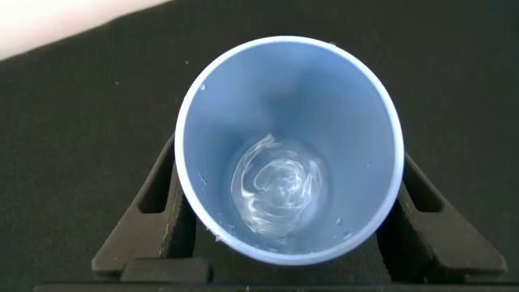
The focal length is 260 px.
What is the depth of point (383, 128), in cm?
8.3
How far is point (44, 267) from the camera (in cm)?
18.1
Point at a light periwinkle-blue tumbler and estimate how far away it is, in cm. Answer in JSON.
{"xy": [288, 105], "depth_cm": 11.4}
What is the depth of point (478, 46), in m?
0.23
